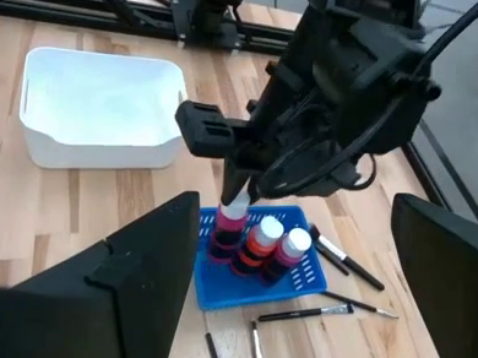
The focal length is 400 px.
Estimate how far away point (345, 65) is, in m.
0.249
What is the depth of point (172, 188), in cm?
53.9
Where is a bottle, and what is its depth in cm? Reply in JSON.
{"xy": [266, 232], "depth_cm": 42.7}
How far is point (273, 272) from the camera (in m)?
0.470
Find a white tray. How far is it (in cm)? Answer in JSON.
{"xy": [101, 99], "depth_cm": 57.8}
